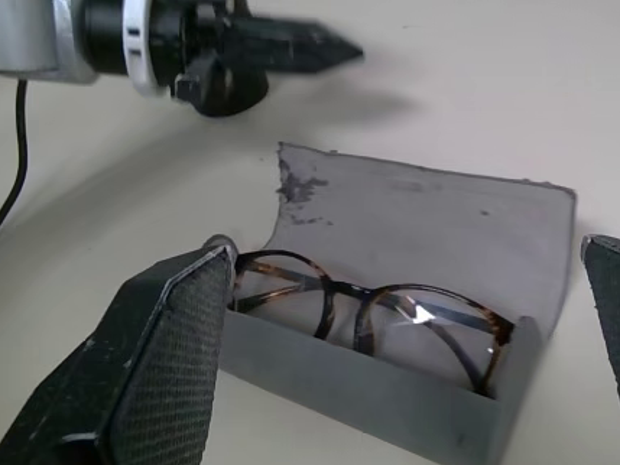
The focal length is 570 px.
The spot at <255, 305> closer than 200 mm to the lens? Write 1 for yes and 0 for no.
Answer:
0
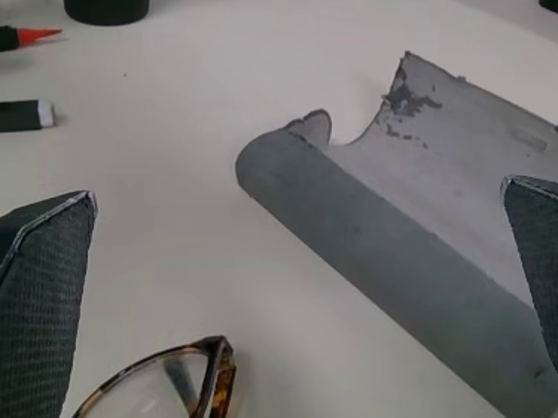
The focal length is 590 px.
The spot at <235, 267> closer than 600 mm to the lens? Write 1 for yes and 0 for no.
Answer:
1
